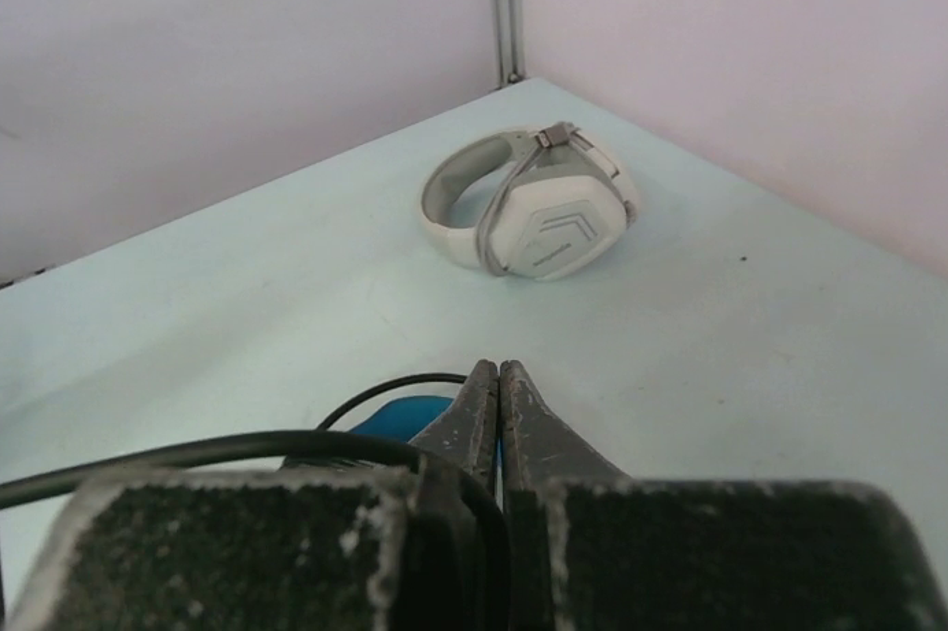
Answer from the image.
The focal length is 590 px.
[INFO] the white headphones at (562, 207) breadth: 17.1 cm
